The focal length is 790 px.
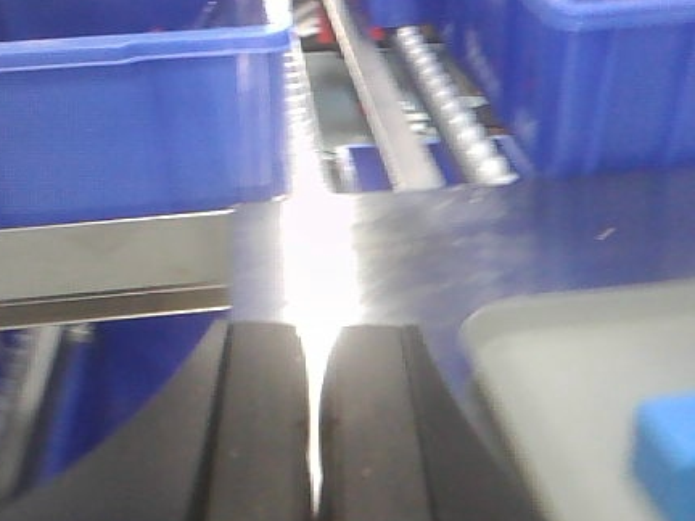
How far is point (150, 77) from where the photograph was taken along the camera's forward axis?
0.56 metres

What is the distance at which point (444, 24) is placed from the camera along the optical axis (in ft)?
3.23

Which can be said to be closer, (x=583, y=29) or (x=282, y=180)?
(x=583, y=29)

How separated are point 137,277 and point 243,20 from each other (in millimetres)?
297

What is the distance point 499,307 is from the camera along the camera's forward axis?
0.43 metres

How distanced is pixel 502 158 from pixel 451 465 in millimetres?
682

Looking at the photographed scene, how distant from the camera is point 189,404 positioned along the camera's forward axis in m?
0.10

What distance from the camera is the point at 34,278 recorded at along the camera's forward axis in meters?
0.64

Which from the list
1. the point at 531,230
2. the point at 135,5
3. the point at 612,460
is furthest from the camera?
the point at 135,5

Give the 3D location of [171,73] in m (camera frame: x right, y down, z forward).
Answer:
(-0.127, -0.135, 0.563)

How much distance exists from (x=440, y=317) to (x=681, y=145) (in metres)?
0.32

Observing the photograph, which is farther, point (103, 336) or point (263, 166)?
point (103, 336)

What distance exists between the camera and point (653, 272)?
51.0 cm

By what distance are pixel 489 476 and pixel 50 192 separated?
0.58 meters

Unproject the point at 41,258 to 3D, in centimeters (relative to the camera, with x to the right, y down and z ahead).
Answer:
(-24.3, -0.2, 62.5)

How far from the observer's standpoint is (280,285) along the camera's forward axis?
502 mm

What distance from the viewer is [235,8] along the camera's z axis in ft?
2.73

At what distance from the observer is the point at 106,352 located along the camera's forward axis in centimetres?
133.1

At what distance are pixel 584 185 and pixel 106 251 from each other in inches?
14.87

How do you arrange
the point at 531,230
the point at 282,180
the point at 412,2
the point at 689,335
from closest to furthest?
the point at 689,335
the point at 531,230
the point at 282,180
the point at 412,2

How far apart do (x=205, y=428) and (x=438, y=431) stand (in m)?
0.03

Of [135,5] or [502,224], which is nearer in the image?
[502,224]

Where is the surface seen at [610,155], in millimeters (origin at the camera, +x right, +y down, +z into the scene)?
(212, -86, 659)
